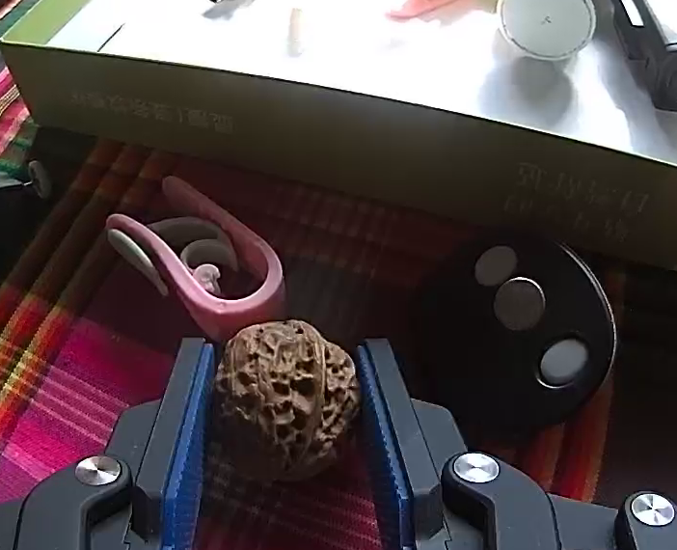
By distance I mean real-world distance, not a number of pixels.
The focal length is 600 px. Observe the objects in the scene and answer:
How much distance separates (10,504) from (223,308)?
2.39 inches

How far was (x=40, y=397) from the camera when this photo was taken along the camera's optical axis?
0.13 meters

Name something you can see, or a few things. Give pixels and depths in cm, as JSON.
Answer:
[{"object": "walnut", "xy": [288, 398], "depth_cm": 10.4}, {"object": "box", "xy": [409, 140], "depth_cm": 13.4}]

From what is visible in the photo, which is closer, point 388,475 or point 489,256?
point 388,475

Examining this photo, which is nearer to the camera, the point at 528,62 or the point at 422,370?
the point at 422,370

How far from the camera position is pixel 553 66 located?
0.612 ft

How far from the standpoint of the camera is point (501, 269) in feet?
0.41

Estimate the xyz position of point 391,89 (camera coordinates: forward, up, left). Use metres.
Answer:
(0.182, 0.058, -0.017)

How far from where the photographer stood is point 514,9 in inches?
6.95

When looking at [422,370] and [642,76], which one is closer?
[422,370]

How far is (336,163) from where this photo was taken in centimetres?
14.9

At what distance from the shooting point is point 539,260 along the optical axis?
0.12 metres

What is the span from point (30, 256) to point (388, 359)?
107mm

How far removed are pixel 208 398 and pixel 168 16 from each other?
0.546 ft

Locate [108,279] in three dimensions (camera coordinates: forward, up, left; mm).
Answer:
(148, -2, 60)

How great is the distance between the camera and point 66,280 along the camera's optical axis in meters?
0.15

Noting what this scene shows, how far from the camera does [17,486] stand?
4.60 inches

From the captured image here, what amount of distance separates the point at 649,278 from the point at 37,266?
6.56 inches
